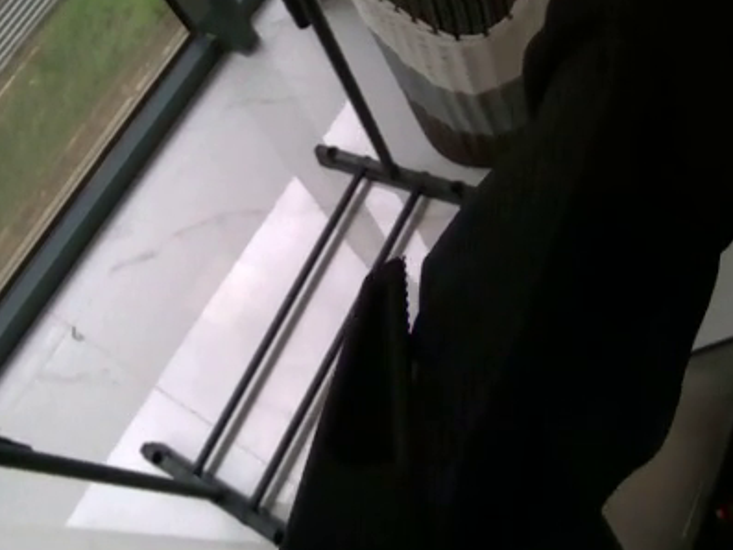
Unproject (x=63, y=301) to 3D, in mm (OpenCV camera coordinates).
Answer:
(-685, 61, 1341)

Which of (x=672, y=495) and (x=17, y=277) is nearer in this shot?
(x=672, y=495)

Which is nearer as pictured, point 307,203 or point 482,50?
point 482,50

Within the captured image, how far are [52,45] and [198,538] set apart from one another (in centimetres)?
105.4

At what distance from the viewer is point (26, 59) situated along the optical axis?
124.5 centimetres

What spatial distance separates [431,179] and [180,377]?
624mm

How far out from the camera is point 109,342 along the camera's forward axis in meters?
1.25

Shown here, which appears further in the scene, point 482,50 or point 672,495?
point 482,50

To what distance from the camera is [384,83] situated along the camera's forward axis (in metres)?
1.34

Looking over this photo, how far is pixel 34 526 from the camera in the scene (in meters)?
1.11

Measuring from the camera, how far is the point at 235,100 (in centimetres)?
147.2

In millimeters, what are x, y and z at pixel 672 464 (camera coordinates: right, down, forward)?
(351, 217, 677)

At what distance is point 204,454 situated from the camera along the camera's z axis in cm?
106.3

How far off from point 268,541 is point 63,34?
1.12m

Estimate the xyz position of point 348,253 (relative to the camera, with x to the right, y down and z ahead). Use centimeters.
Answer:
(-3.6, -4.1, 118.2)

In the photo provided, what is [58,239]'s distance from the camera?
1352 mm

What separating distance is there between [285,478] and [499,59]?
744 mm

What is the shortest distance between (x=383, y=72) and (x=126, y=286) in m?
0.74

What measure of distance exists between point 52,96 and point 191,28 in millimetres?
403

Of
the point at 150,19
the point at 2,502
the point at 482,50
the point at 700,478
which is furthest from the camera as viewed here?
the point at 150,19

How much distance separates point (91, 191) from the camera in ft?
4.55

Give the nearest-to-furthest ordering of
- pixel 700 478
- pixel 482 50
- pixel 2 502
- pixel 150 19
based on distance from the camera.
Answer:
pixel 700 478
pixel 482 50
pixel 2 502
pixel 150 19

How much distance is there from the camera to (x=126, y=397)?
46.53 inches
